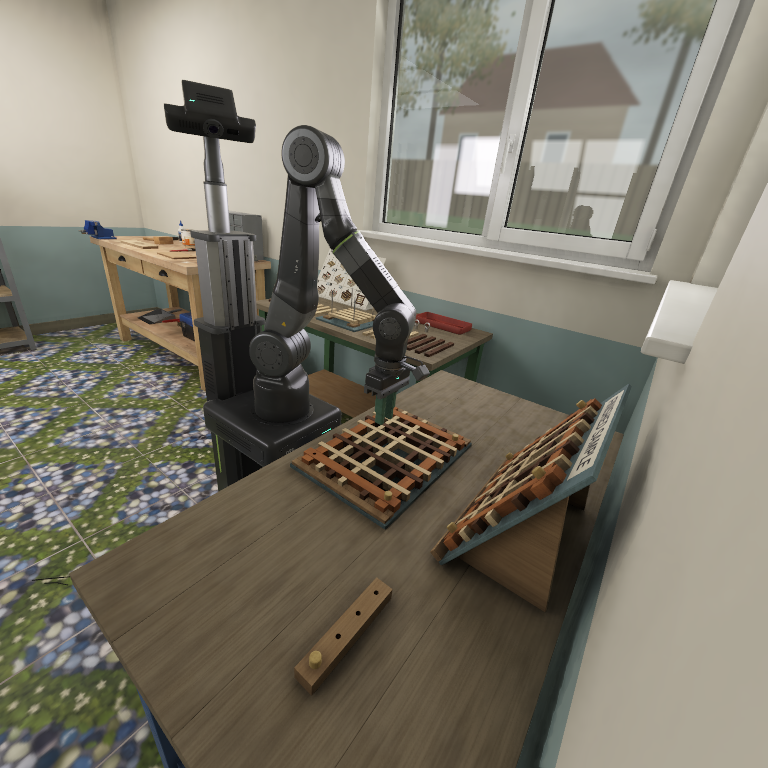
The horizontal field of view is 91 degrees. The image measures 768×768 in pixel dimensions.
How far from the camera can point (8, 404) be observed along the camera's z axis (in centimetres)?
233.4

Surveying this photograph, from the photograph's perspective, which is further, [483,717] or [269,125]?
[269,125]

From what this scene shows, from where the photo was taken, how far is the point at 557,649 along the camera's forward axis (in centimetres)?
71.8

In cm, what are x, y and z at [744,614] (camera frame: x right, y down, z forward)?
(12.7, 8.1, 13.3)

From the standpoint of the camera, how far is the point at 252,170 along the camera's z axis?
2.59m

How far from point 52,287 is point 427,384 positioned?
3.83 m

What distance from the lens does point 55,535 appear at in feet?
5.00

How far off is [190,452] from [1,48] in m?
3.30

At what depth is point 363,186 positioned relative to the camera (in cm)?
209.3

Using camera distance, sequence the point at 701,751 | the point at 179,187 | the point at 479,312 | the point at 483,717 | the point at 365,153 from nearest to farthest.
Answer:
the point at 701,751, the point at 483,717, the point at 479,312, the point at 365,153, the point at 179,187

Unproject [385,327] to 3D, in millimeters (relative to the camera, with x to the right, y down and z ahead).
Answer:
(3, -114, 757)

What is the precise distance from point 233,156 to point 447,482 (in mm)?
2861

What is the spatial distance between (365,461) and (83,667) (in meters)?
1.14

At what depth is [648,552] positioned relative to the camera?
0.31 meters

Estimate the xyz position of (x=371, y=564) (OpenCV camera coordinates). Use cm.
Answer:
(-2.0, 29.4, 61.2)

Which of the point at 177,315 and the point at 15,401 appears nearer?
the point at 15,401

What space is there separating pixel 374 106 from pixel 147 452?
2.20m

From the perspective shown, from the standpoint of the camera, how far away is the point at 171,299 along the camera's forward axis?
360.8cm

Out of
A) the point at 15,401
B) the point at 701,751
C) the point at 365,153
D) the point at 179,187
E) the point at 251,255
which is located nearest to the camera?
the point at 701,751

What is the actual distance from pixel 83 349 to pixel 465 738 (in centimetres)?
385.6

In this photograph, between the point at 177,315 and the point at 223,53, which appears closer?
the point at 223,53

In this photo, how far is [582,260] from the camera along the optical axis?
1638mm

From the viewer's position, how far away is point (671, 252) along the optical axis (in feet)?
4.55
